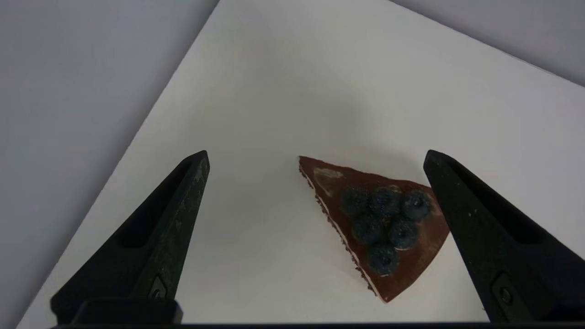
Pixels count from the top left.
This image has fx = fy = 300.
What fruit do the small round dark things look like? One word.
Blueberries

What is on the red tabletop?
The surface is white, not red, and a brown wedge with round toppings is on it.

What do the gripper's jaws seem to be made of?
Hard plastic

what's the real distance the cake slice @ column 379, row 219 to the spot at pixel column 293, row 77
Approx. 5 inches

